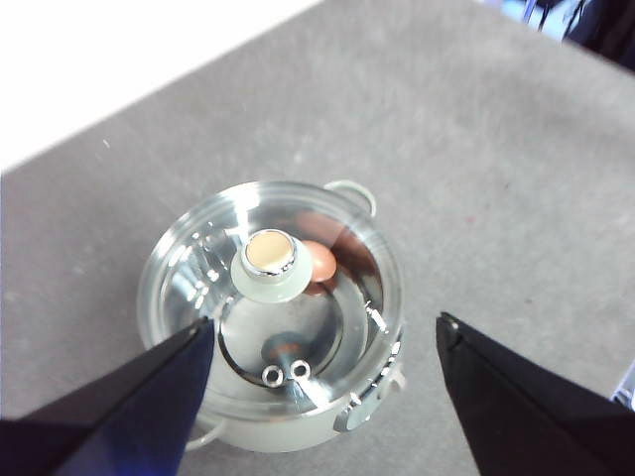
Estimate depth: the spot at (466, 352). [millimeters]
Depth: 109 millimeters.
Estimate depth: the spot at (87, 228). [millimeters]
Depth: 612 millimeters.
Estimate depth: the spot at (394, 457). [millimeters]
Depth: 463 millimeters.
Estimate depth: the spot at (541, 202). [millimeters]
Depth: 648 millimeters.
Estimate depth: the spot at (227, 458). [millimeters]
Depth: 459 millimeters.
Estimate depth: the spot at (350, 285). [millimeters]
Depth: 516 millimeters.
